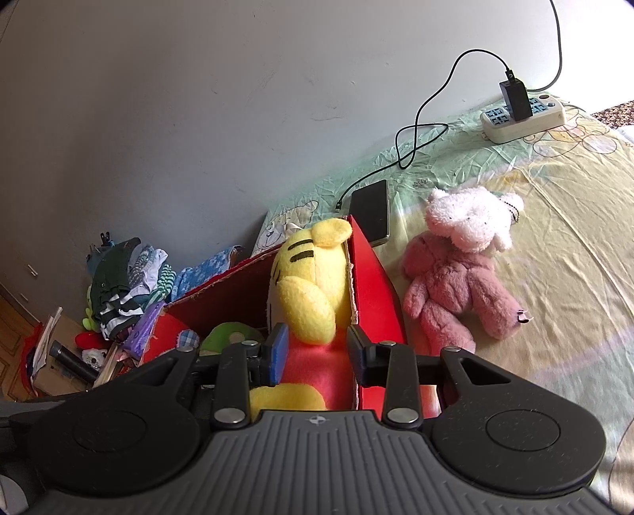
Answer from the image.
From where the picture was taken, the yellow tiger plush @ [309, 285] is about 176 mm away.
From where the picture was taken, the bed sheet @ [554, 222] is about 265 mm away.
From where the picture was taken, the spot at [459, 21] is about 409 mm away.
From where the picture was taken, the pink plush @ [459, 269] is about 262 mm away.
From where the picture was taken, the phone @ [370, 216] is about 463 mm away.
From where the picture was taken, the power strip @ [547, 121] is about 350 mm away.
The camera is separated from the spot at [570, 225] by 247 mm.
